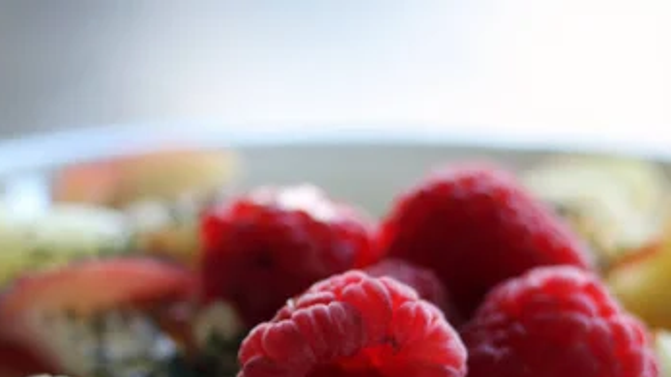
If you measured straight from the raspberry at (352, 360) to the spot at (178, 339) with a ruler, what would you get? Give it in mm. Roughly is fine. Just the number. 53
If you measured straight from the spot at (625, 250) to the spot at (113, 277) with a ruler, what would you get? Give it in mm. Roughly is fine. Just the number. 63
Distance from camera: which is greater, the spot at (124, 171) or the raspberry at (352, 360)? spot at (124, 171)
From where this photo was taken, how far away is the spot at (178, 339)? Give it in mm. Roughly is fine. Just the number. 258
